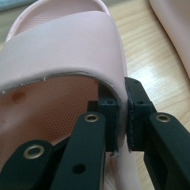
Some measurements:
Looking at this photo, is the spot at (x=34, y=133) or the spot at (x=157, y=56) farther from where the picture was taken?
spot at (x=157, y=56)
Camera distance of the spot at (x=151, y=172), in centimeters? Leave out the unit.
7.6
What's the distance to the spot at (x=49, y=130) from the camera position, in centimeters? Leave out the unit.
14.1
How far does the spot at (x=169, y=104) lie from the point of view of this shot, in centimeters? Leave out the unit.
16.6
From the camera's point of view, which is nearer: the spot at (x=185, y=39) or the spot at (x=55, y=70)?
spot at (x=55, y=70)
